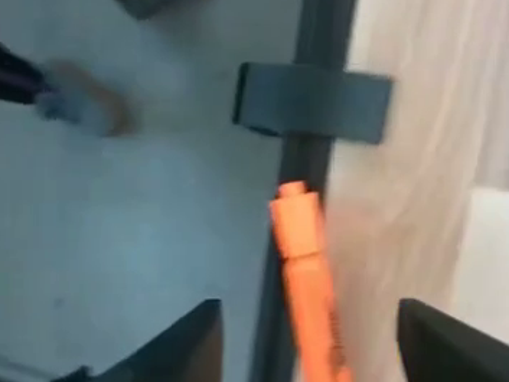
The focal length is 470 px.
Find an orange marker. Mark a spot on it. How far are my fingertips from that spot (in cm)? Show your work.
Where the fingertips would meet: at (311, 314), depth ≈ 10.9 cm
Orange marker: at (315, 362), depth ≈ 18.1 cm
Ahead = object depth - fingertip depth = 18.1 - 10.9 = 7.2 cm
Right of the fingertips ≈ 0.8 cm
Down from the fingertips ≈ 3.1 cm
Distance = sqrt(ahead^2 + right^2 + down^2) = sqrt(7.2^2 + 0.8^2 + 3.1^2) = 7.9 cm
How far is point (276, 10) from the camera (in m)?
1.047
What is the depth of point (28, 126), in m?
1.237
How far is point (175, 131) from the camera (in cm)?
113.2
